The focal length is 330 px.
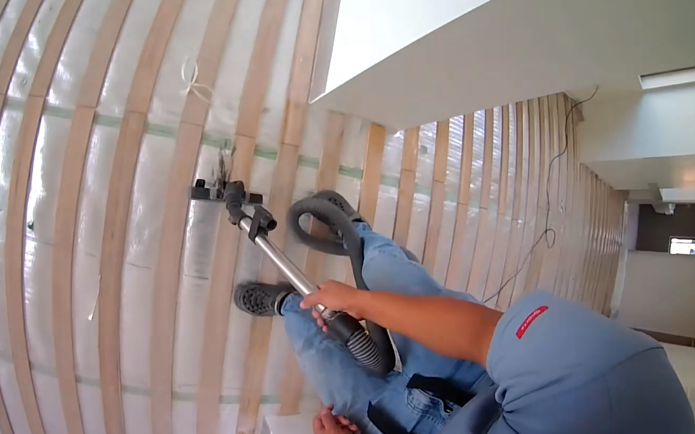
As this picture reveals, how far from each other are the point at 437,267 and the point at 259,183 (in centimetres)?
95.6

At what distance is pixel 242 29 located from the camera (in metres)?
1.060

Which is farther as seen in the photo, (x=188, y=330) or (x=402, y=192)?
(x=402, y=192)

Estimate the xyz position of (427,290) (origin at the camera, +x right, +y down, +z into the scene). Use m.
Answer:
(0.169, 0.153, 0.657)

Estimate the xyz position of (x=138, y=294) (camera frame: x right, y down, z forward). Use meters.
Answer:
(-0.702, 0.288, 0.939)

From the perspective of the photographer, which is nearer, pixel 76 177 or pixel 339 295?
pixel 339 295

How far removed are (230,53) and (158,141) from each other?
1.401 feet

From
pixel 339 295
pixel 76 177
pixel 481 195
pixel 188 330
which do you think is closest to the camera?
pixel 339 295

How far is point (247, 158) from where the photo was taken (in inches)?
42.93

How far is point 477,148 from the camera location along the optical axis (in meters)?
1.657

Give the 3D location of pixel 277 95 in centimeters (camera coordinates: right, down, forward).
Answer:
(-25.1, -45.2, 113.6)

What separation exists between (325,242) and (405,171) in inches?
19.16

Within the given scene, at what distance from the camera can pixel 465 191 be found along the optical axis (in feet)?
5.306

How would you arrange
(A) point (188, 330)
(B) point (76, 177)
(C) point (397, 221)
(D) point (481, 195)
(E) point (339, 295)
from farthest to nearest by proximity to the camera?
1. (D) point (481, 195)
2. (C) point (397, 221)
3. (A) point (188, 330)
4. (B) point (76, 177)
5. (E) point (339, 295)

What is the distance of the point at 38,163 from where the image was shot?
722 millimetres

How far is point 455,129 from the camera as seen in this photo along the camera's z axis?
1569 millimetres

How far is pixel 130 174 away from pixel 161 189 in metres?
0.124

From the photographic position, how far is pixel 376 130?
1360 millimetres

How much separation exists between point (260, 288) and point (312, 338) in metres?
0.333

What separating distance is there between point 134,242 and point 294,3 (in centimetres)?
112.8

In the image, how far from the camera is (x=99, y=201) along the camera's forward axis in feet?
2.818

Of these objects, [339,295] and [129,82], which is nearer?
[339,295]

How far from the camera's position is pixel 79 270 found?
82.2cm
